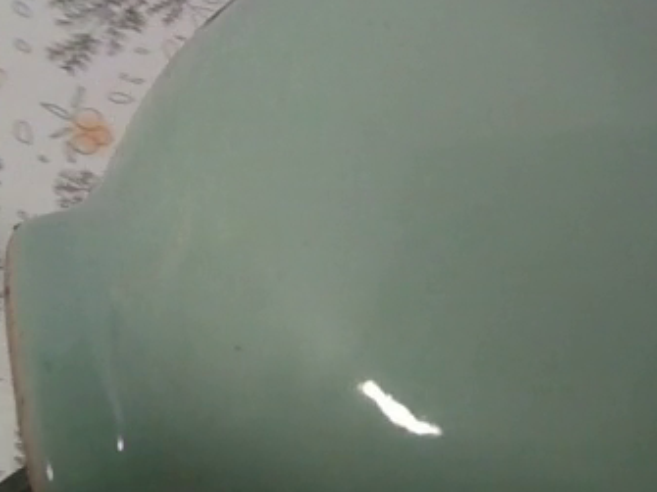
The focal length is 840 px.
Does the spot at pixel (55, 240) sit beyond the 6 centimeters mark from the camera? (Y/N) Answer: Y
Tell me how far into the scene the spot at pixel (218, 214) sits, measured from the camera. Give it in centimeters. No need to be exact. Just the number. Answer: 8
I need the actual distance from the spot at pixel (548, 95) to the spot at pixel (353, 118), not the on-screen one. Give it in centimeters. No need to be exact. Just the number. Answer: 2
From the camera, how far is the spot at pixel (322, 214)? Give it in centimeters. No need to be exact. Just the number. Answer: 7
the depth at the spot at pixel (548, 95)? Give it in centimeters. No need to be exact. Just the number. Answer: 7
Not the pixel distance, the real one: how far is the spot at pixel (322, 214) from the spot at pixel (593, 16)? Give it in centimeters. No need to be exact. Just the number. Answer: 3
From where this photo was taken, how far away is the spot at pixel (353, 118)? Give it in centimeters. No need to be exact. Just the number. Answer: 8
